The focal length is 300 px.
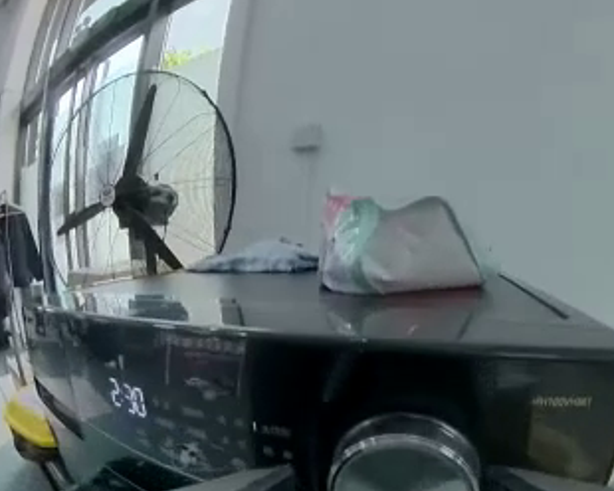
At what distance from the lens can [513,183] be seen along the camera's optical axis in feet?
2.688

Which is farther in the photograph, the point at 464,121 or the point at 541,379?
the point at 464,121

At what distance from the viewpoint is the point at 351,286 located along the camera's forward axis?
0.241 metres

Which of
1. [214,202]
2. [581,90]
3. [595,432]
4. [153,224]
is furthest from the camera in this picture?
[214,202]

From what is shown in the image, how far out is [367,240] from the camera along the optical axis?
236 millimetres

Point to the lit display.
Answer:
[125,398]

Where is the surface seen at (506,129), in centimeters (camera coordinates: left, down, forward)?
(-59.6, -40.5, 82.9)

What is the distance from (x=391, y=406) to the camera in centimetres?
10.9

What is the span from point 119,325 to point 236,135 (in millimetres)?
1231

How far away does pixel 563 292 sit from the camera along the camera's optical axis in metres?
0.736

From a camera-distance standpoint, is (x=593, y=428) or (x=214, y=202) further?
(x=214, y=202)

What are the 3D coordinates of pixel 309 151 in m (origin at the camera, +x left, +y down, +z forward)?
(-0.005, -0.340, 1.124)

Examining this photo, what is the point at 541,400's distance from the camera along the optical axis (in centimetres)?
8.4

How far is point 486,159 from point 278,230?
2.525ft

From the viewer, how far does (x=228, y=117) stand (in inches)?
50.14

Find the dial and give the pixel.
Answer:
(405, 480)

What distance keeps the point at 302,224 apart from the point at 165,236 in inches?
23.76

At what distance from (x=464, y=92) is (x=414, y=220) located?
91.4cm

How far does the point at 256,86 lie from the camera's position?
4.039ft
